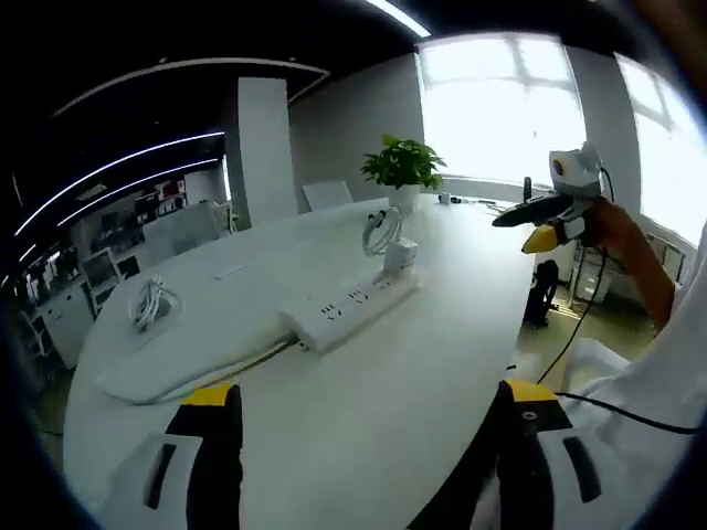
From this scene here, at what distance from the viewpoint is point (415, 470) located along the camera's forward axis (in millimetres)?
121

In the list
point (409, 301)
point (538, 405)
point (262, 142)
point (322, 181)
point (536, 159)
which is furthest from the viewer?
point (322, 181)

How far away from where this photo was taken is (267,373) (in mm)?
221

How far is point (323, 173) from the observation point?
3.15m

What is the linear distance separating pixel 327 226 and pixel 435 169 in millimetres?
558

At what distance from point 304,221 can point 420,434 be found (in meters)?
1.00

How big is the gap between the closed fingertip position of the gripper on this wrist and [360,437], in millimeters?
81

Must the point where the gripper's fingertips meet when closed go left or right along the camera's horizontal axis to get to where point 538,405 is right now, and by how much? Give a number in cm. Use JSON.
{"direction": "right", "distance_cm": 7.3}

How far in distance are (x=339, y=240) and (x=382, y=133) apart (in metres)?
2.33

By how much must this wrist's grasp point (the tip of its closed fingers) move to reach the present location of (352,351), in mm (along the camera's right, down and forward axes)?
(-9, 31, 125)

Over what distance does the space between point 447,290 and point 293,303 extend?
231mm

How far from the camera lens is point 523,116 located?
55.96 inches

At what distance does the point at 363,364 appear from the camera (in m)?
0.23

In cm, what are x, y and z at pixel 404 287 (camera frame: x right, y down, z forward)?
(6.2, 1.5, 34.8)

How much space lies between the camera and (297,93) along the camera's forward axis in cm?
257.1

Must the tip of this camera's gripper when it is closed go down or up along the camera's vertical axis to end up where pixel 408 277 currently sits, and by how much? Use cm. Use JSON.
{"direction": "up", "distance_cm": 5.1}

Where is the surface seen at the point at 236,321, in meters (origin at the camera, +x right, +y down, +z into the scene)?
(-0.194, 0.067, 0.317)

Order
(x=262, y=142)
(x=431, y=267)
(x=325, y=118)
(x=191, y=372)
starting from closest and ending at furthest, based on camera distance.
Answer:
(x=191, y=372)
(x=431, y=267)
(x=262, y=142)
(x=325, y=118)

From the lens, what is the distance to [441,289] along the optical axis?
0.35 m

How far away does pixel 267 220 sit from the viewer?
8.540 ft

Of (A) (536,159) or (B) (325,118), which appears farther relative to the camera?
(B) (325,118)

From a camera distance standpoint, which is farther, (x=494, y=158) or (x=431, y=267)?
(x=494, y=158)

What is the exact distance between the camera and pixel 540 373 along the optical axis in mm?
1011

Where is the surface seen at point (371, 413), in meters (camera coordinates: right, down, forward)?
(0.007, 0.115, 0.175)

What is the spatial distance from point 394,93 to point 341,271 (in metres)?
2.64

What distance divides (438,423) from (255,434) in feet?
0.51

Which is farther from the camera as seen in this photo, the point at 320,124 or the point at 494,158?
the point at 320,124
